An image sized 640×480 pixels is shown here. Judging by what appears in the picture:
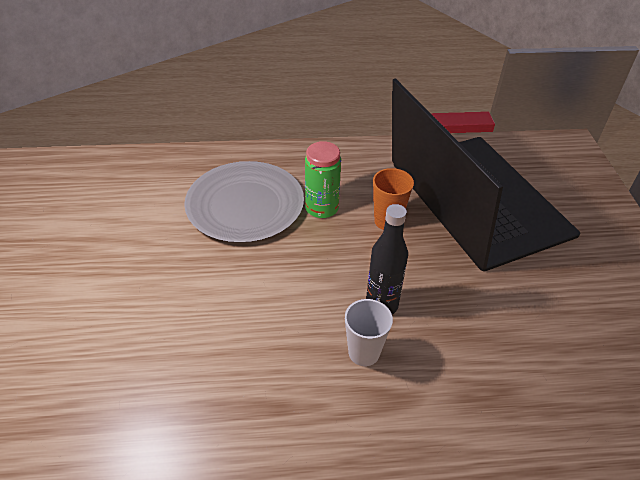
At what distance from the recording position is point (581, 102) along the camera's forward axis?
2.649 metres

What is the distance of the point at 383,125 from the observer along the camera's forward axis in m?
3.000

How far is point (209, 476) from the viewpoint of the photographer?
0.821 metres

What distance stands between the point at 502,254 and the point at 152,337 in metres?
0.667

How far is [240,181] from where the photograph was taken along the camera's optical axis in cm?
125.4

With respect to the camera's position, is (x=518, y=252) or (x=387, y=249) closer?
(x=387, y=249)

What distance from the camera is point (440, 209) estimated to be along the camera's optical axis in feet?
3.799

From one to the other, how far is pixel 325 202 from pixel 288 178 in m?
0.138

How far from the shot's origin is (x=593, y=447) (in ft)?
2.818

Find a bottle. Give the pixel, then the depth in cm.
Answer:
(389, 261), 91.3 cm

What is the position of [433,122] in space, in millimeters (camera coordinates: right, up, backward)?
(207, 214, -1045)

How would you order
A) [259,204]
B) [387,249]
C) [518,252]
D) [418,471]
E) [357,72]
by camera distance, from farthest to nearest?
[357,72]
[259,204]
[518,252]
[387,249]
[418,471]

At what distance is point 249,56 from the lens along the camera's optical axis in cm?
346.5

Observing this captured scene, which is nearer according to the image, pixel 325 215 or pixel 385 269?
pixel 385 269

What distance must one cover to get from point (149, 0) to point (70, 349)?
2.696 m

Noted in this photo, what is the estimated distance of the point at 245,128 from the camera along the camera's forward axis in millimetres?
2963

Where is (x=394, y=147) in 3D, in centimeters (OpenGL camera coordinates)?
(16.4, 20.3, -126.1)

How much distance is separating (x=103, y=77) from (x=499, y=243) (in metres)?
2.803
